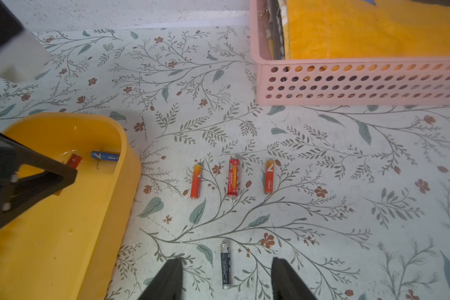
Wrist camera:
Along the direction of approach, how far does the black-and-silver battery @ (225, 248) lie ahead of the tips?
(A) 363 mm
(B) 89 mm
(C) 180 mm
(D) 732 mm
B
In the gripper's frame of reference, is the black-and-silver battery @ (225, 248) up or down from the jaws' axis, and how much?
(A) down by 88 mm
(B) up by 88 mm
A
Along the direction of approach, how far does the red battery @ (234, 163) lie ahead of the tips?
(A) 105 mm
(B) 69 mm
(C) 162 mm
C
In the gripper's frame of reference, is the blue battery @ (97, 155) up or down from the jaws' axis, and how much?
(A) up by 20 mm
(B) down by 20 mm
B
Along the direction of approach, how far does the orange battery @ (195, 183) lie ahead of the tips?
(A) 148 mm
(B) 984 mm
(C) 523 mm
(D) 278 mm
A
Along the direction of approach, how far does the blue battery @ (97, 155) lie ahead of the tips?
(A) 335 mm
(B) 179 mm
B
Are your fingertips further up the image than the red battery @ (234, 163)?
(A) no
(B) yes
A
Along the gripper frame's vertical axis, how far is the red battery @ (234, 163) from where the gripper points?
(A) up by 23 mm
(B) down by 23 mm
B
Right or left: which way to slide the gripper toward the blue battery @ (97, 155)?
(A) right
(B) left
B
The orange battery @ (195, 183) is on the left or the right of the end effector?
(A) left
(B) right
A
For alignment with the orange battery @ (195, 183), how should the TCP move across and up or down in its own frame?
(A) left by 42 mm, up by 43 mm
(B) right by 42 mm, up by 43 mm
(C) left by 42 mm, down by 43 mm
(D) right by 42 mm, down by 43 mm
C
